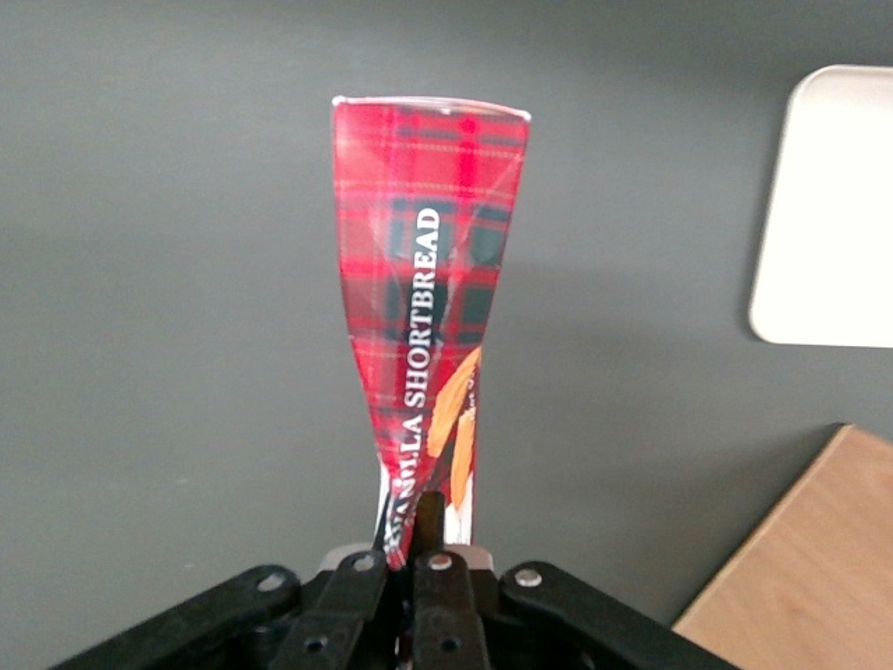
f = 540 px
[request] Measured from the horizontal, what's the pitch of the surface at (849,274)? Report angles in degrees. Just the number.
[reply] 0
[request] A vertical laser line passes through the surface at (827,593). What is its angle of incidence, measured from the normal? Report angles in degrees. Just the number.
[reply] 87
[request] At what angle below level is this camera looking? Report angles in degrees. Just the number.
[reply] 75
